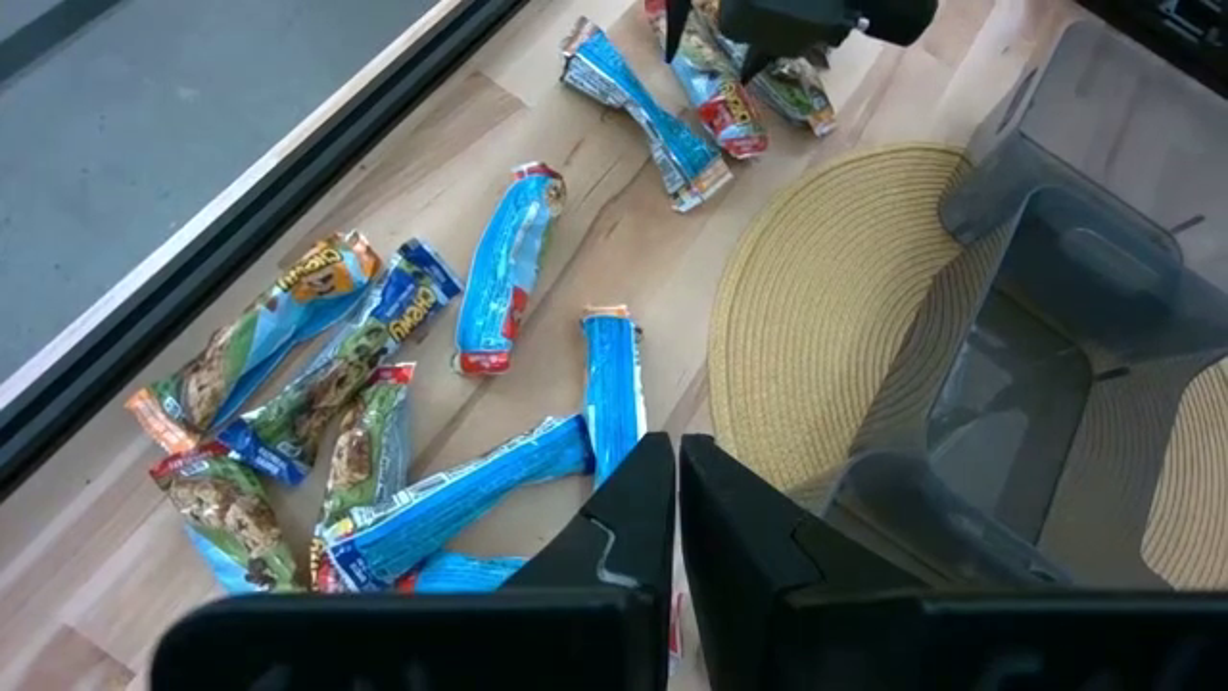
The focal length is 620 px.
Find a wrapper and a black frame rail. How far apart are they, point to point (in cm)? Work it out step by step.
Wrapper: at (188, 402), depth ≈ 27.9 cm
Black frame rail: at (58, 404), depth ≈ 27.8 cm
Difference in the image plane ≈ 5.8 cm
Depth difference = 27.9 − 27.8 = 0.1 cm
Distance = √(difference in the image plane² + depth difference²) = √(5.8² + 0.1²) = 5.8 cm
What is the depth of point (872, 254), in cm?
40.1
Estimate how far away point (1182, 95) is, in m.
0.467
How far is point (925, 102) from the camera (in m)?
0.452
